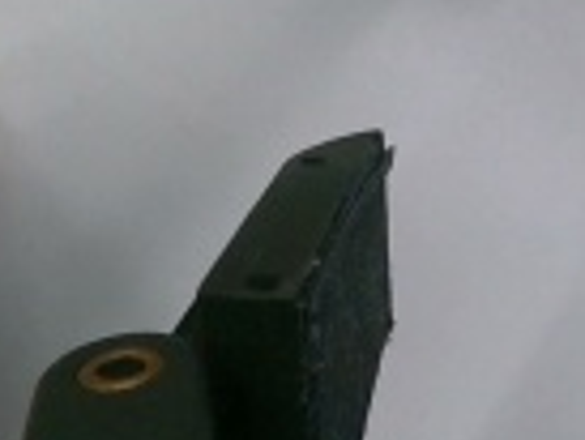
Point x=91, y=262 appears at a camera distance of twenty centimetres.
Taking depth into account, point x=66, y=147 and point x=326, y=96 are six centimetres apart.
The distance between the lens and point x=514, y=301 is nineteen centimetres.
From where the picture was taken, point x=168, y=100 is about twenty-two centimetres away.
